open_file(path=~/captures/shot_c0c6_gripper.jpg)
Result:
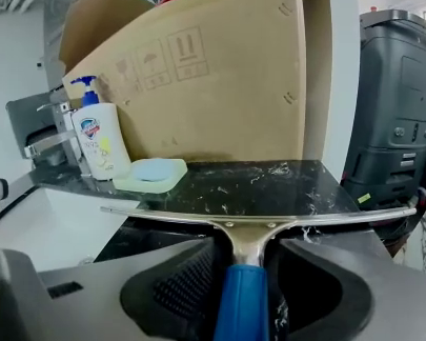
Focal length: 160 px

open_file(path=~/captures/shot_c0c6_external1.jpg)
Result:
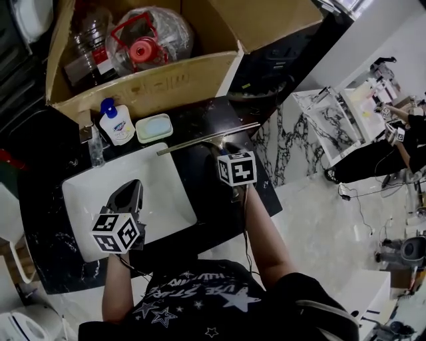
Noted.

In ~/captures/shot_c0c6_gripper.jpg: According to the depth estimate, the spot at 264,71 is 20 centimeters from the camera.
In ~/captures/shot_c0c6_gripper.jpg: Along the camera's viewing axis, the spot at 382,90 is 37 centimeters out.
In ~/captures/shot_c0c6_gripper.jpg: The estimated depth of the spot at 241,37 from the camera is 18 centimeters.
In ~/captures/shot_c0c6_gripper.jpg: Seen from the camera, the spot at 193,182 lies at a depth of 26 centimeters.
